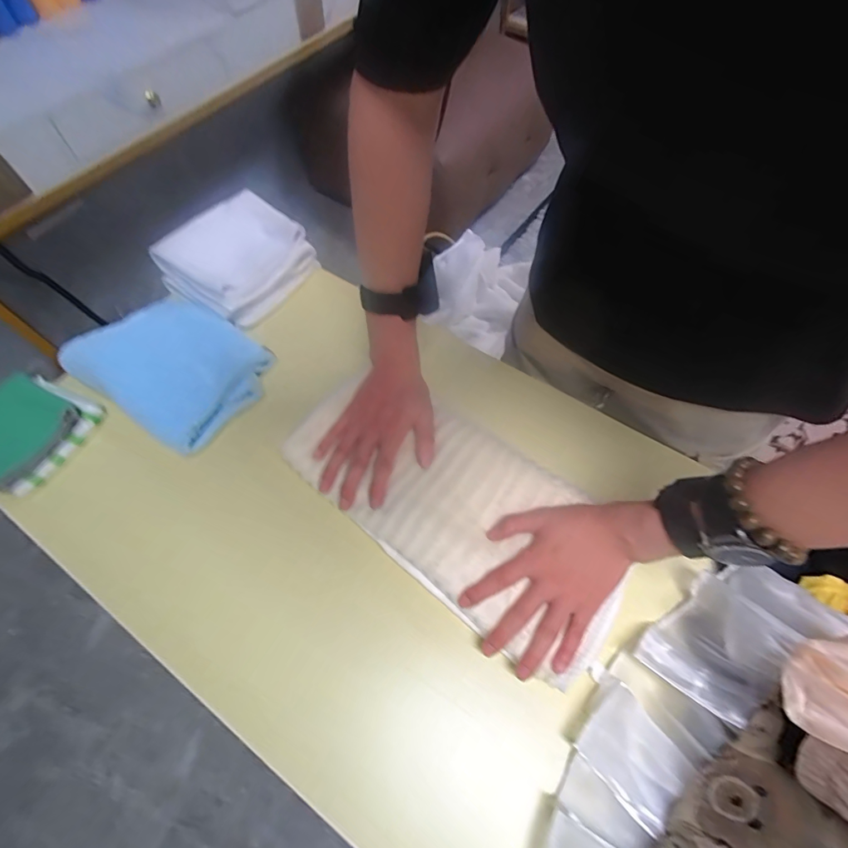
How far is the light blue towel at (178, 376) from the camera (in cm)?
57.2
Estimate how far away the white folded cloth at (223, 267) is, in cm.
64.2
